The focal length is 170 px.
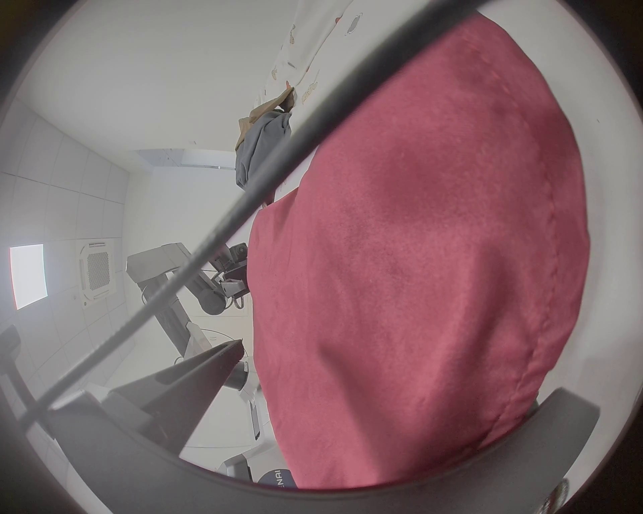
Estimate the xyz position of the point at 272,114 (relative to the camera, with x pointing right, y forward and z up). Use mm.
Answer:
(-145, 421, 436)

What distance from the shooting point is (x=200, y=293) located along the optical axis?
0.335 m

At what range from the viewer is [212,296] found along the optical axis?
0.339m

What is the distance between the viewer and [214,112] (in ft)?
3.515

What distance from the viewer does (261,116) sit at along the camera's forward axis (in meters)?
0.415

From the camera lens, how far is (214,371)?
61 mm

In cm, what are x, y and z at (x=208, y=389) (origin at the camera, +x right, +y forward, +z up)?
(-4.7, 5.4, -5.5)

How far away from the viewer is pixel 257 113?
43.2cm

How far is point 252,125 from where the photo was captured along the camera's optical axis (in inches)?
16.92

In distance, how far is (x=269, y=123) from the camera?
0.416m

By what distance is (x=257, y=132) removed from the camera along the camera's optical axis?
41.9 centimetres
